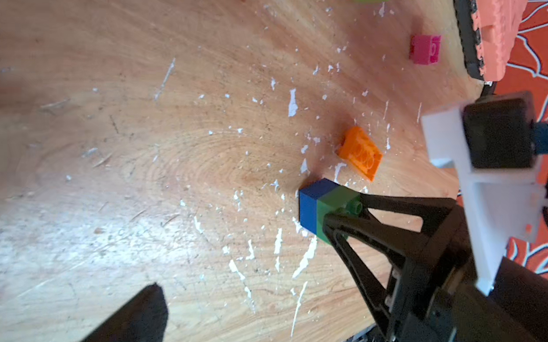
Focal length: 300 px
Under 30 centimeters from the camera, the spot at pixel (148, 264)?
yes
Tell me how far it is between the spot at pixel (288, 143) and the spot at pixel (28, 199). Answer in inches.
The distance is about 5.7 inches.
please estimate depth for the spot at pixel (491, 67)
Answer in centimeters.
About 44.4 centimeters from the camera.
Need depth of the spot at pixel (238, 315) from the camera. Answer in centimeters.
23.9 centimeters from the camera.
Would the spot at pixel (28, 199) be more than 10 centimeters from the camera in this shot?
yes
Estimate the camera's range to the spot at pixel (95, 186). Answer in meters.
Estimated at 0.146 meters.
